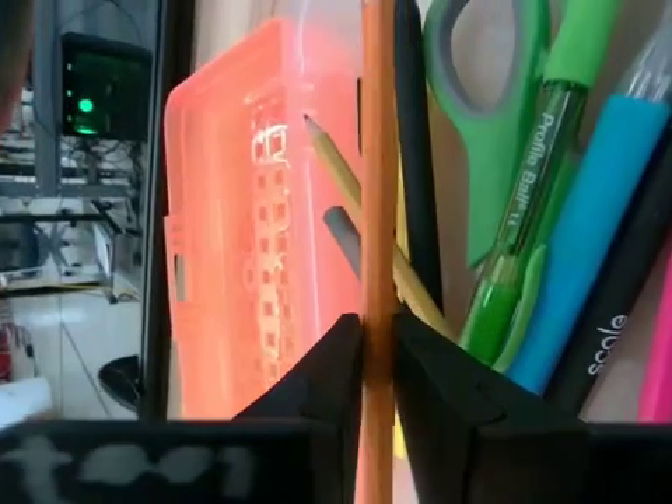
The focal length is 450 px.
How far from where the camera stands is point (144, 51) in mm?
2377

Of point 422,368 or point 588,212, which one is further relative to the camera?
point 588,212

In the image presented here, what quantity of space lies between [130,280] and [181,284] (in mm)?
2984

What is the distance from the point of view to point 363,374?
9.6 centimetres

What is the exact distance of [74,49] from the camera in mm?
2191

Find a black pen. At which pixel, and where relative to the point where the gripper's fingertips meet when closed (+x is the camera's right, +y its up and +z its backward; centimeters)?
(651,240), offset (5.8, 2.3, 1.1)

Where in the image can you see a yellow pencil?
[357, 189]

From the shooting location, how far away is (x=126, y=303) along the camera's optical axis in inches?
116.80

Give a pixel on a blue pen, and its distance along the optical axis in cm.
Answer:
(602,210), 10.1 cm

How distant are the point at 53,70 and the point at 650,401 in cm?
277.5

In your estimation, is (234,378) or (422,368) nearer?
(422,368)

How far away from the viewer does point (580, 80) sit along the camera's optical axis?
104 millimetres

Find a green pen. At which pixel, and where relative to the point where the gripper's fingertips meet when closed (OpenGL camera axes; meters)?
(525, 210), offset (0.036, 0.030, -0.001)

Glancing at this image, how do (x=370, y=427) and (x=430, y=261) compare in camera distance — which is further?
(x=430, y=261)

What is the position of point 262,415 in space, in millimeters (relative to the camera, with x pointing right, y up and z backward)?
(-10, -22, -62)

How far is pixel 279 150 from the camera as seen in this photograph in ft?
0.750

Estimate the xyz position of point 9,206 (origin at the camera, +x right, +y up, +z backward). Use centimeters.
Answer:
(-209.4, 29.1, -289.5)

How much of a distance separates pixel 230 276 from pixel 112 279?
315.4cm

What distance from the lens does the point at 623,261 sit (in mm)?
102

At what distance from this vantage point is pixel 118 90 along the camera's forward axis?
234.6cm

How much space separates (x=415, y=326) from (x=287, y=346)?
0.152 m

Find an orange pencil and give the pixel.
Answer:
(375, 167)
